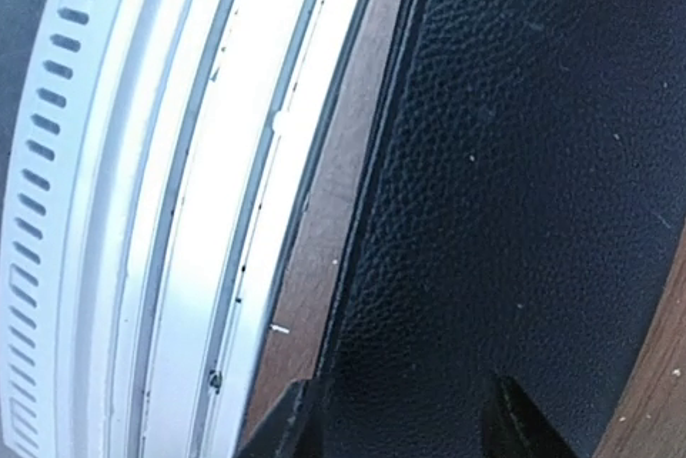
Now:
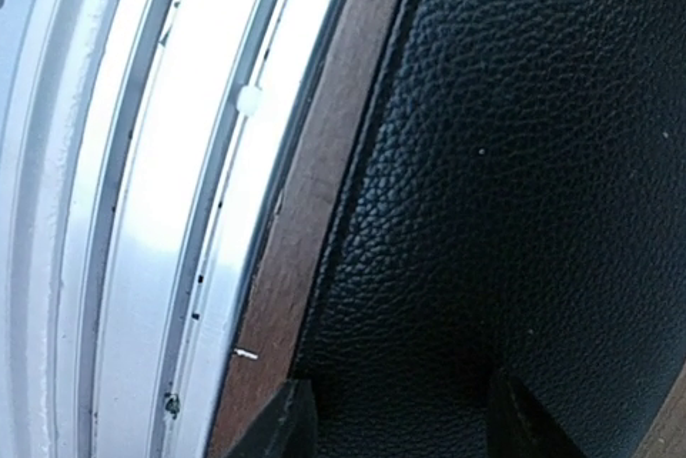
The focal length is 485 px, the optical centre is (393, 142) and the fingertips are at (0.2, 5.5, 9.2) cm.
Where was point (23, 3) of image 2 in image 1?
[96, 51]
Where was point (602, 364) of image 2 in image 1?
[578, 330]
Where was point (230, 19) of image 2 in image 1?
[266, 58]
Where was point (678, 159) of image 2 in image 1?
[626, 155]
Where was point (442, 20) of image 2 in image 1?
[436, 53]
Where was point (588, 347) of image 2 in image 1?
[565, 316]
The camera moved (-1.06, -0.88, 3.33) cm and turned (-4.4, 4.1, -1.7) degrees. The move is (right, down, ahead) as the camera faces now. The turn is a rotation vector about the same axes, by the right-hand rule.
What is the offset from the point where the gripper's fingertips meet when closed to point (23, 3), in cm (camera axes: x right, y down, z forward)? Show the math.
Match in image 1: (96, 51)
Lens distortion: too large to triangulate
Estimated depth ≈ 11.2 cm
Right of the camera ≈ -11.1 cm
Down from the camera ≈ -4.2 cm
Offset = (right, down, depth) - fingertips = (-11.1, -4.2, 11.2) - (0.2, 5.5, 9.2) = (-11.3, -9.7, 2.0) cm
Between the fingers? no
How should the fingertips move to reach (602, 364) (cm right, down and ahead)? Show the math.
Match in image 1: (578, 330)
Lens distortion: too large to triangulate
Estimated depth ≈ 9.5 cm
Right of the camera ≈ 4.8 cm
Down from the camera ≈ 5.1 cm
Offset = (right, down, depth) - fingertips = (4.8, 5.1, 9.5) - (0.2, 5.5, 9.2) = (4.6, -0.4, 0.3) cm
Between the fingers? maybe
